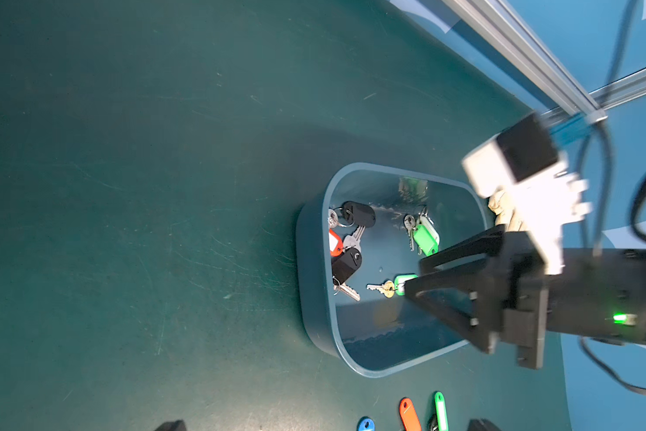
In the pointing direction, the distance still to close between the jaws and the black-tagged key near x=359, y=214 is 23.5 cm.
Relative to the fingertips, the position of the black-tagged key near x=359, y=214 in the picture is higher.
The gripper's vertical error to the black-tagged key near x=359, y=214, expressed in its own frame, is 2.1 cm down.
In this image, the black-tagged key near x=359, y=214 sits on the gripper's right.
